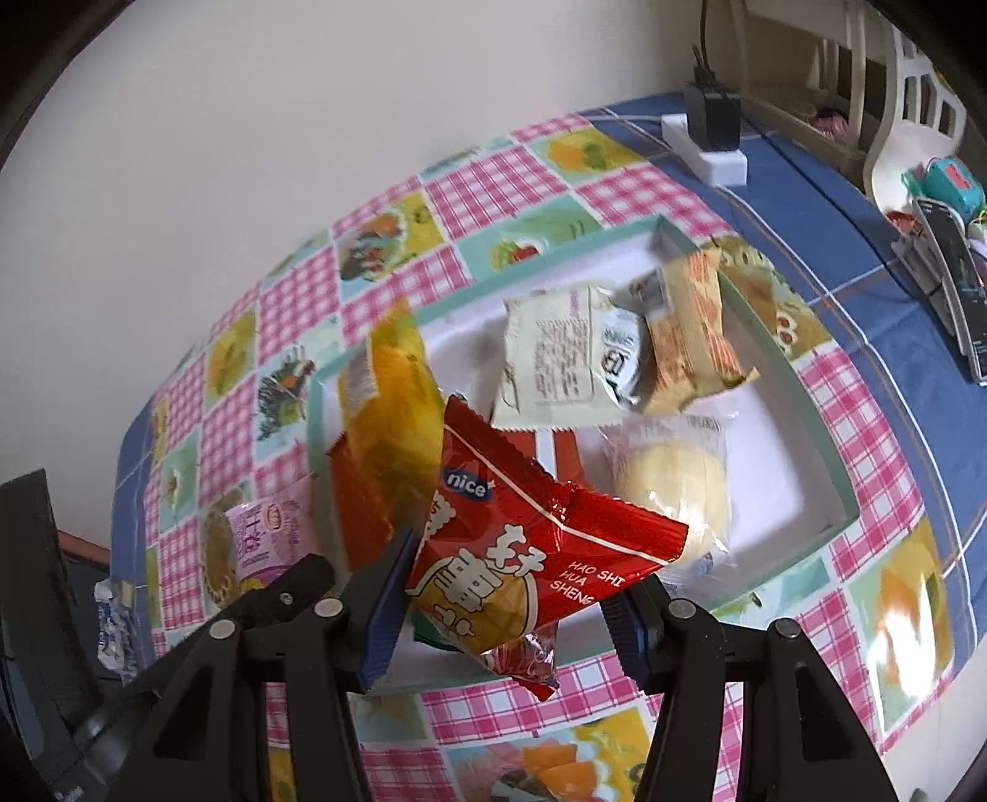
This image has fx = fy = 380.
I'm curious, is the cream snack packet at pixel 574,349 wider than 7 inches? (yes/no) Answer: No.
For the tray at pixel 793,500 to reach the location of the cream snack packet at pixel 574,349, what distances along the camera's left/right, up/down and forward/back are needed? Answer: Left by 4.8 inches; up by 3.0 inches; forward by 0.8 inches.
